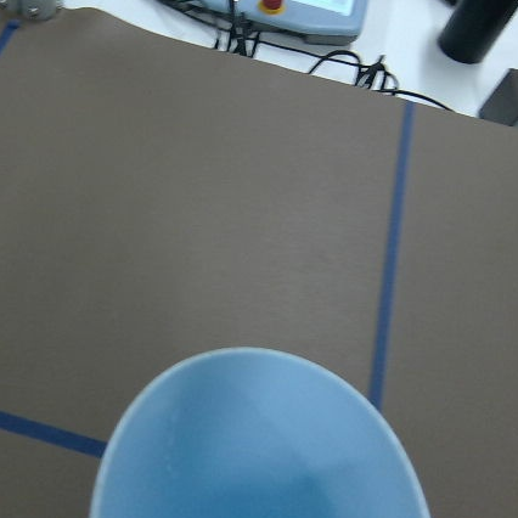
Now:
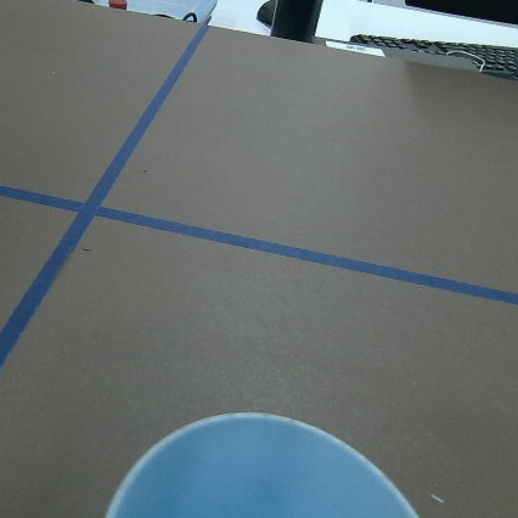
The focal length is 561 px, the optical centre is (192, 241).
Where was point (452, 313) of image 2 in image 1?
out of view
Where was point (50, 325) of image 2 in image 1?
out of view
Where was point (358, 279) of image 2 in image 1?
out of view
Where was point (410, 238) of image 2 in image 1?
out of view
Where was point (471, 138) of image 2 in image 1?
out of view
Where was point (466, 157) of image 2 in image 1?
out of view
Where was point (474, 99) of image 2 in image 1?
out of view
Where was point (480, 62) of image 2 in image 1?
out of view
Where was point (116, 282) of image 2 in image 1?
out of view
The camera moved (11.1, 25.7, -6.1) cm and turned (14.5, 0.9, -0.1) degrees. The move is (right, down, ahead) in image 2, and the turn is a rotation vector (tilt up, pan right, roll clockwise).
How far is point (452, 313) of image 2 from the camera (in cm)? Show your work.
In image 1: out of view, so can't triangulate
Estimated depth ≈ 31.6 cm
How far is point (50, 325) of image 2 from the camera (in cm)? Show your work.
In image 1: out of view, so can't triangulate
Estimated depth ≈ 27.7 cm
